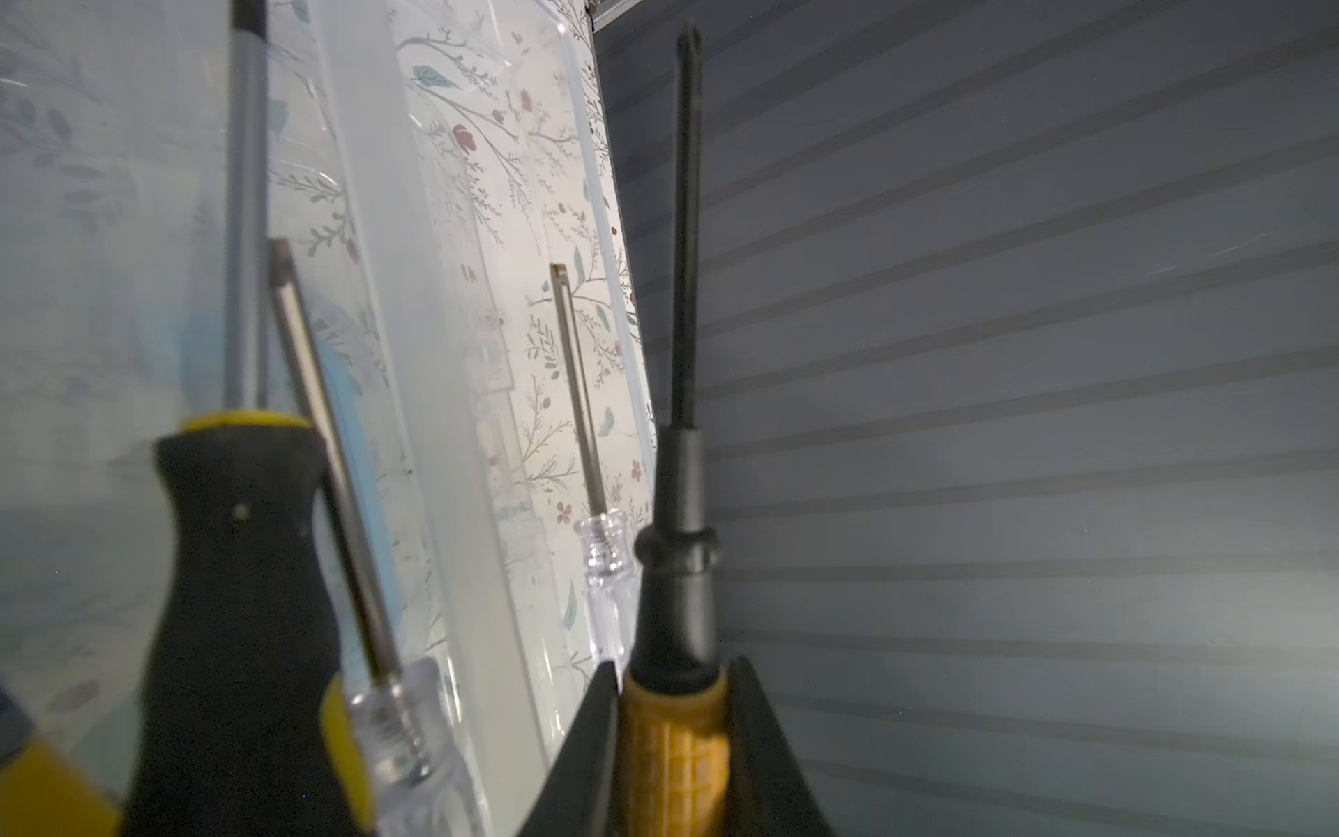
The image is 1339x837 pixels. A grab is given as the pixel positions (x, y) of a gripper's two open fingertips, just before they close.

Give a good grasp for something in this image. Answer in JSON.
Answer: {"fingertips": [[535, 367], [590, 384]]}

